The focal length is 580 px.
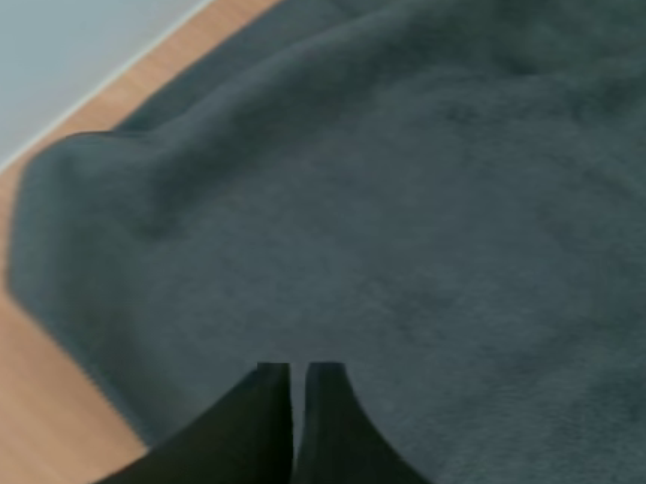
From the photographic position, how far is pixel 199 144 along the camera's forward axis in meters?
0.289

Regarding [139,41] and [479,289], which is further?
[139,41]

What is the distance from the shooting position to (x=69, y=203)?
0.276 meters

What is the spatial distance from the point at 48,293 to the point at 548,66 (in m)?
0.274

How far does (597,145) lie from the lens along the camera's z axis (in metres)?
0.290

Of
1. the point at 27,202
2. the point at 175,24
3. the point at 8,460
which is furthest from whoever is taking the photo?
the point at 175,24

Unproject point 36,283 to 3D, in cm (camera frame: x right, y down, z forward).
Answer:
(-12.6, 1.8, 26.3)

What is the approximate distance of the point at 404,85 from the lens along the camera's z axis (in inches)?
11.90

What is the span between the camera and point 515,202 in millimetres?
279

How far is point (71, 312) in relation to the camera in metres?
0.259

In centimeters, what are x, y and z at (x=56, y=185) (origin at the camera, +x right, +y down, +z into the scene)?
(-12.4, -2.6, 27.9)

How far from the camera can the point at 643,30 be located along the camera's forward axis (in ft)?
1.040

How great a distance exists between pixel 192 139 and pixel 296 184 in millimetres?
57

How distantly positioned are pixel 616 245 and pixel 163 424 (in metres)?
0.222

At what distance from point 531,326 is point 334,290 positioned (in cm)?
9.0

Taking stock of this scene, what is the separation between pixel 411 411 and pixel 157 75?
0.209 meters

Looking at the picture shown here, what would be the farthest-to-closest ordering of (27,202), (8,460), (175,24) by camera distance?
1. (175,24)
2. (27,202)
3. (8,460)

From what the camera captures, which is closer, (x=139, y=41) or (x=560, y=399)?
(x=560, y=399)

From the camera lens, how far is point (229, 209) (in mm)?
278

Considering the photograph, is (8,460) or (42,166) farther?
(42,166)

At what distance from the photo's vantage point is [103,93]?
299mm

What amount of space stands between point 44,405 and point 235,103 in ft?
0.535

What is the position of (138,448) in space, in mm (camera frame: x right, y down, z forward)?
(-75, 84, 241)
